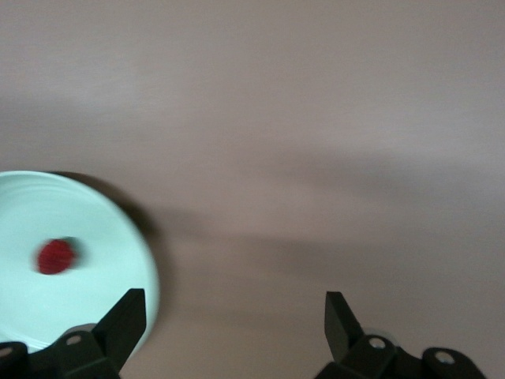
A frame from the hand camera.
right of the claw: the mint-green plate @ (44, 207)?

Nope

wrist view, how much up or down to line the jaws with the mint-green plate @ (44, 207), in inches?

1.6 up

Distance the end effector must still advance to draw level with the mint-green plate @ (44, 207), in inches? Digits only.

4.1

